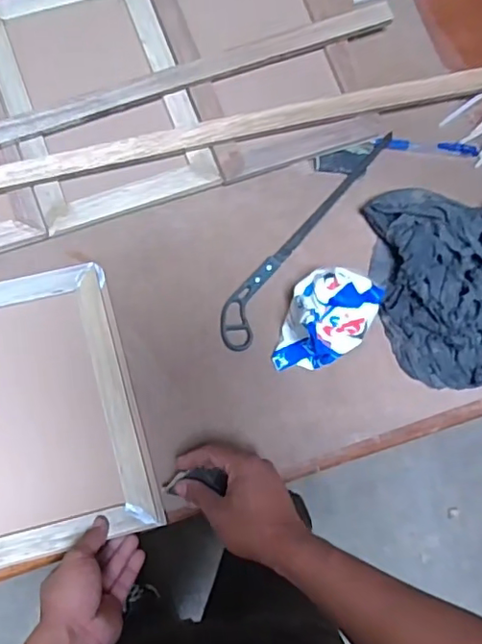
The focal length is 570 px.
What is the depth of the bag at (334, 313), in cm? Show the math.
Edge pixels: (346, 268), (312, 370)
Real size ≈ 11.5 cm
Size in the image = √((346 − 312)² + (370 − 268)²) = 108 px
Depth = focal length × real size / size in the image = 570 × 11.5 / 108 = 60.7 cm
